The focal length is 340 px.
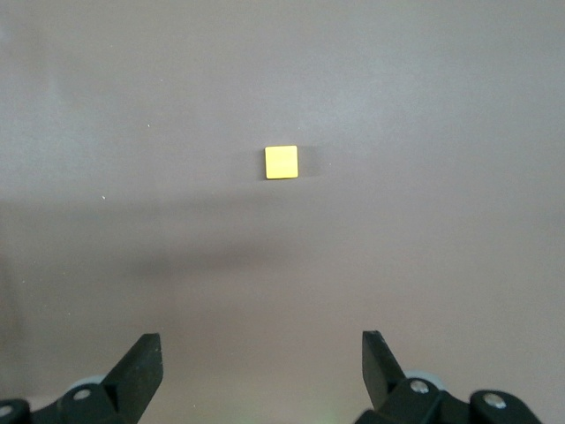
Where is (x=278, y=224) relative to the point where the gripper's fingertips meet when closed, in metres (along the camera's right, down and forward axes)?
(0.000, -0.040, 0.442)

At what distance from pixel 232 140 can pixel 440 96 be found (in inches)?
13.89

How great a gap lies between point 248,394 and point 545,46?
2.637 feet

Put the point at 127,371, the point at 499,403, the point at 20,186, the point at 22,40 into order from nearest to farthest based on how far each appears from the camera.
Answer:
the point at 499,403 < the point at 127,371 < the point at 22,40 < the point at 20,186

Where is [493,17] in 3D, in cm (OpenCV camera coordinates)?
(33.2, -31.1, 53.7)

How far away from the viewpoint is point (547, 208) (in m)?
0.59

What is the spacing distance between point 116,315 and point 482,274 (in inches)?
26.90

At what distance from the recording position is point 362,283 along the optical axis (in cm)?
62.4

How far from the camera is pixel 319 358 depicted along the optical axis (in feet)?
2.14

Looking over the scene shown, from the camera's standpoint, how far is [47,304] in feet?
2.10

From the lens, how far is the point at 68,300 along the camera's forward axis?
2.093ft

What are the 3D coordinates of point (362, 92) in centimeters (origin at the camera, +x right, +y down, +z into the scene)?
(12.8, -20.0, 56.2)

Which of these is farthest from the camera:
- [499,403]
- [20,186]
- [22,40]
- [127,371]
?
[20,186]

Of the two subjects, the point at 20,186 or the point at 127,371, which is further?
the point at 20,186

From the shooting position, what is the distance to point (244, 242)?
0.61m

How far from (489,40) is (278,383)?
0.71 metres

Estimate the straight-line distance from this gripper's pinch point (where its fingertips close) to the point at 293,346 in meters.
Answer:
0.52

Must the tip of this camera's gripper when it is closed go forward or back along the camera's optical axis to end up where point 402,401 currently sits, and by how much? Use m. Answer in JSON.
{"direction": "back", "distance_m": 0.065}

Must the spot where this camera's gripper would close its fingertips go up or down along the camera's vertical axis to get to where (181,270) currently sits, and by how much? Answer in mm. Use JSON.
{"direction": "down", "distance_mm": 45}

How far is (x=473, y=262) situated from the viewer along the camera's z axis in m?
0.61

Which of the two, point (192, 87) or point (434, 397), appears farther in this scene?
point (192, 87)

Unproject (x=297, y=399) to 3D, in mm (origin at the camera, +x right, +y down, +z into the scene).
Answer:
(24, 368, 671)

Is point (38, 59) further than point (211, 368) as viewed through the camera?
No

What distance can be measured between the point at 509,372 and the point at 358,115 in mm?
570

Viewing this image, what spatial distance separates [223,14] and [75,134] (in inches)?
12.66

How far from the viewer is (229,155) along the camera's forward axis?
0.58 metres

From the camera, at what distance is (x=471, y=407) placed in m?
0.10
